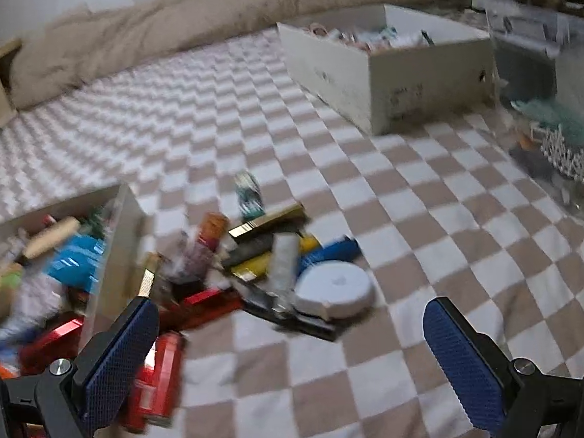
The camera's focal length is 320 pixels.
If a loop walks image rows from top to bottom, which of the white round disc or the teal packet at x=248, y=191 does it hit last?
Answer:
the white round disc
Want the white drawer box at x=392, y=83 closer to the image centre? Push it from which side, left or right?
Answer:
right
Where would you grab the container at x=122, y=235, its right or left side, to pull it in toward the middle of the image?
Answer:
right
